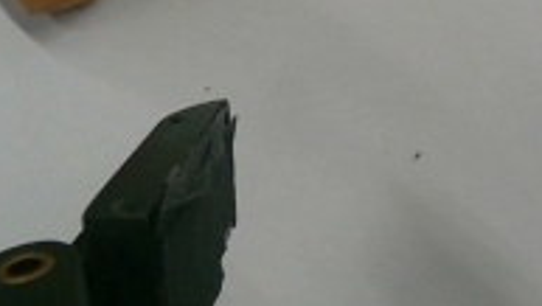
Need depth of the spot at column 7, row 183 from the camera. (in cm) roughly 16.4 cm
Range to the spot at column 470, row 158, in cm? roughly 15.0 cm
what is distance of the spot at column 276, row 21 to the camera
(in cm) roughly 17.5 cm
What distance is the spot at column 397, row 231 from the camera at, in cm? roughly 14.5 cm
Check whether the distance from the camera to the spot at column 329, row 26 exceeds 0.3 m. no
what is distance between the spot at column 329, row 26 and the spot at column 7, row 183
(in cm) roughly 9.3 cm
